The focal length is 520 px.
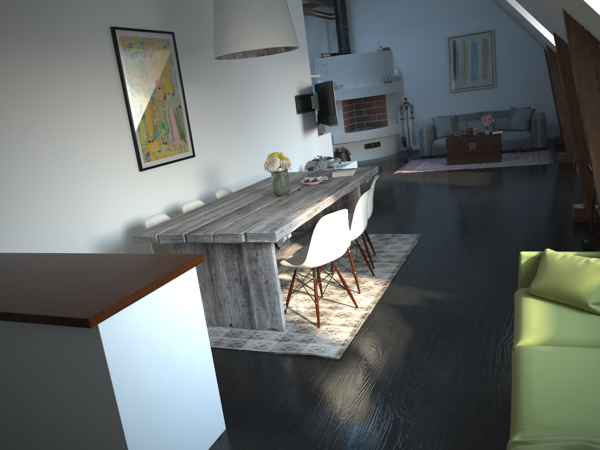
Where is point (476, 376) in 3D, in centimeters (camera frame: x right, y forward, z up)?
(95, 279, -81)

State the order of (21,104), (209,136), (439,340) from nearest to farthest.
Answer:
(439,340) → (21,104) → (209,136)

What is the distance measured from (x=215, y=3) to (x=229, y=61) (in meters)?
1.87

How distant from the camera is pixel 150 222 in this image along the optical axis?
410 cm

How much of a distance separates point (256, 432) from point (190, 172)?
3120mm

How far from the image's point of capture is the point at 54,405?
212cm

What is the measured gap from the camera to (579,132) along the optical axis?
4981 millimetres

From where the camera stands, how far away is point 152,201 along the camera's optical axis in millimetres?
4625

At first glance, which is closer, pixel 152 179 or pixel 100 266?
pixel 100 266

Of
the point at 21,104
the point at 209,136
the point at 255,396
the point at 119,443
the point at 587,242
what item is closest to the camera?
the point at 119,443

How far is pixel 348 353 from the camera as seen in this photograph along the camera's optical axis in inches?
127

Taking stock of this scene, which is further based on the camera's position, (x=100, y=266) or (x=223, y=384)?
(x=223, y=384)

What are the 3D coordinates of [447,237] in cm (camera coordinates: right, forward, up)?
(150, 528, -12)

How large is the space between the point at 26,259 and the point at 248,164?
3.60 metres

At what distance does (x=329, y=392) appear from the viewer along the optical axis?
2.83m

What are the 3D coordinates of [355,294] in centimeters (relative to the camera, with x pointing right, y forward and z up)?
(44, 412, -55)

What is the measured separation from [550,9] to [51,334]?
364 centimetres

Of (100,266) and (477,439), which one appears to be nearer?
(477,439)

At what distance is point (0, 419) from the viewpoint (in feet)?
7.57

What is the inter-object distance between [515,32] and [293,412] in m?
10.6

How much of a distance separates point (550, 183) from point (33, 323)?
6.77 meters

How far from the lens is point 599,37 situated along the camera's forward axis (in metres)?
2.82

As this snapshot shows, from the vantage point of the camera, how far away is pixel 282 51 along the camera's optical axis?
14.7 ft
